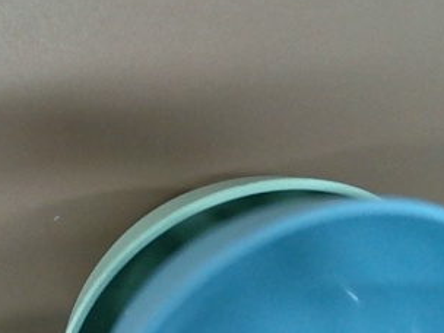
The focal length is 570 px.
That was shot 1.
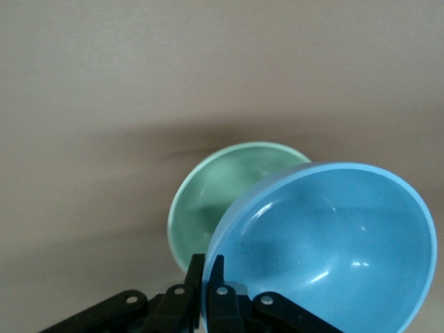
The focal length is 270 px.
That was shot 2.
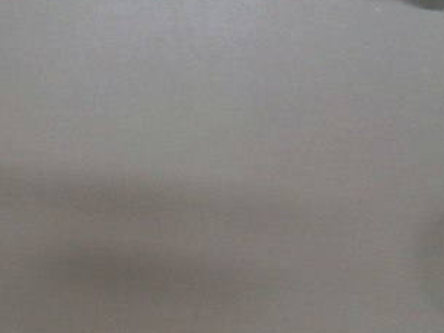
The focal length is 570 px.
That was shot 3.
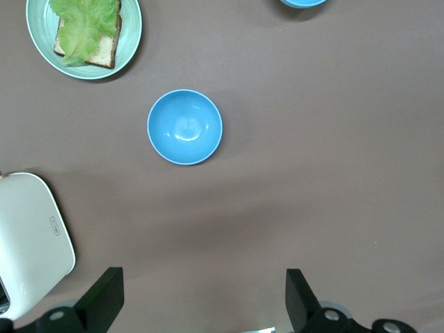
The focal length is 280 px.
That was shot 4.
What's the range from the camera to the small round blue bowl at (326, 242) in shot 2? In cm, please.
About 18.3 cm.
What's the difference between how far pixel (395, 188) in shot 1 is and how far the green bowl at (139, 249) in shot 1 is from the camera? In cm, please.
About 7.8 cm.
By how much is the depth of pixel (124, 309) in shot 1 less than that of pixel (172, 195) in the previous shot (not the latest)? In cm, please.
39.7 cm.
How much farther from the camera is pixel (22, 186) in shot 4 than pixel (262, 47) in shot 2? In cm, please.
26.2 cm.
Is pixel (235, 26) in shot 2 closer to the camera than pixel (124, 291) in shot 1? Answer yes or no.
No.
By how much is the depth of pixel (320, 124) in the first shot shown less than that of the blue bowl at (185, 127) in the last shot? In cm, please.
30.5 cm.
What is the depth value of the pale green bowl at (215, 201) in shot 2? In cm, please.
About 25.4 cm.
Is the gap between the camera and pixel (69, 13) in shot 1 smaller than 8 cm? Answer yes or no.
No.
